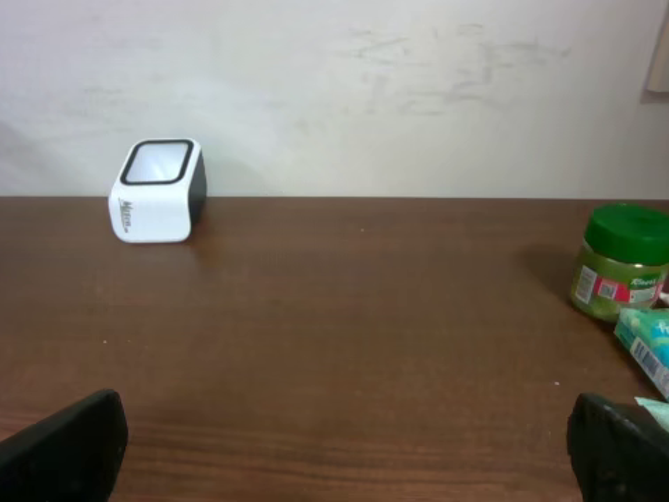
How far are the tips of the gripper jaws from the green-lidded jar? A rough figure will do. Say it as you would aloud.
Thirty-four centimetres.
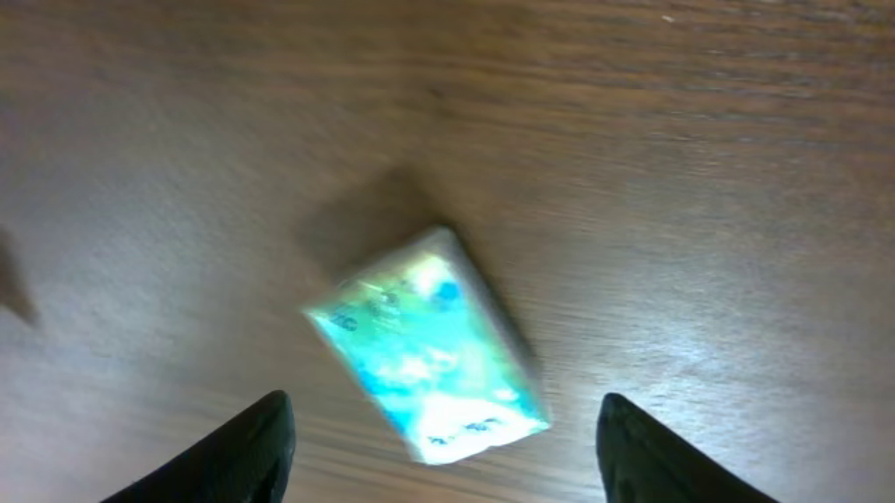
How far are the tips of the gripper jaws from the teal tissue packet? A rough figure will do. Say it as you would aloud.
Five centimetres.
